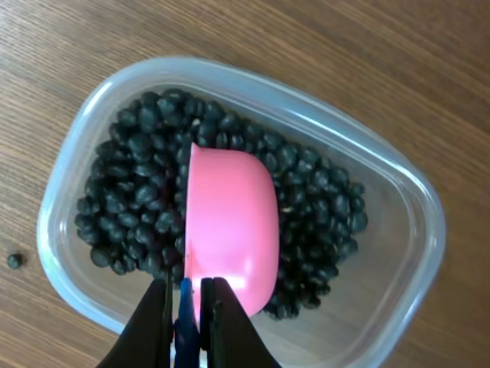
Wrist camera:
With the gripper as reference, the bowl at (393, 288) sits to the right.
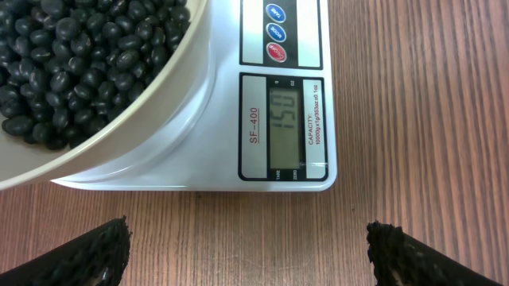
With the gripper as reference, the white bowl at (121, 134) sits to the left.
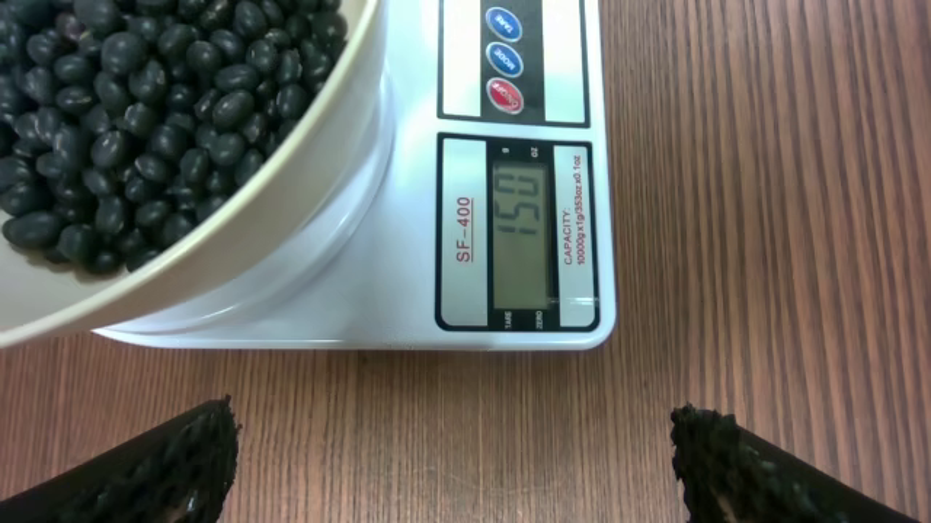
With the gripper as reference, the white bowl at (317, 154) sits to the left.
